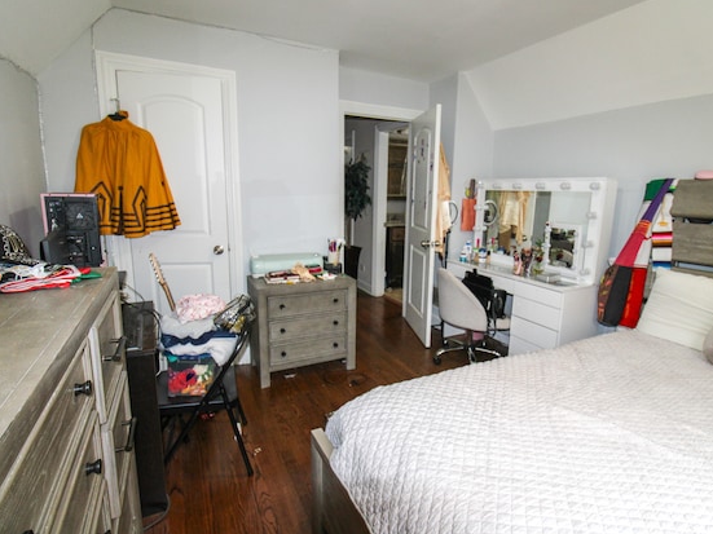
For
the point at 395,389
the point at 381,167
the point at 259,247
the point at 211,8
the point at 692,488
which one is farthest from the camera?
the point at 381,167

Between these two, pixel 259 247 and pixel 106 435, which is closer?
pixel 106 435

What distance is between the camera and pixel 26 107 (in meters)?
2.18

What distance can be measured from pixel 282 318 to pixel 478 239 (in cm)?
192

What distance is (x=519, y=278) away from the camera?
2.92m

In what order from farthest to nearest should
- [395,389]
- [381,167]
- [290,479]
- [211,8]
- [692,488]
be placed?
[381,167] > [211,8] > [290,479] > [395,389] > [692,488]

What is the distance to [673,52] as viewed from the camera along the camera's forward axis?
7.33ft

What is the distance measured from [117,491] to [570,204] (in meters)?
3.09

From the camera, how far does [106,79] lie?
8.32 feet

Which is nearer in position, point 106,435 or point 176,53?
point 106,435

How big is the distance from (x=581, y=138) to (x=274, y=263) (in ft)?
8.22

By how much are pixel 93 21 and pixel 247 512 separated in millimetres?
2841

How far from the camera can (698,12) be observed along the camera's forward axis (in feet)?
6.58

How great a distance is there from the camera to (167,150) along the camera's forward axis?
2737 millimetres

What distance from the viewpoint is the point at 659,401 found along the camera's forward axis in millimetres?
1446

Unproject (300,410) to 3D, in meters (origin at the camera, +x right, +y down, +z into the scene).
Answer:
(-0.34, 0.90, 2.51)

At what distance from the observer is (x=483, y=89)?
140 inches

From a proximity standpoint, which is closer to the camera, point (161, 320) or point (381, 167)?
point (161, 320)

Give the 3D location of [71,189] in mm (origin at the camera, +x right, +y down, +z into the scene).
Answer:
(-1767, -483, 2551)

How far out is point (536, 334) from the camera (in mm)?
2805

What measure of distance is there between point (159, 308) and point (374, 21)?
7.96 feet

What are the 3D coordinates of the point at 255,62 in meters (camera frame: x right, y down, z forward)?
(-0.71, -1.45, 2.87)

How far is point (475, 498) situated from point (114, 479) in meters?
0.98
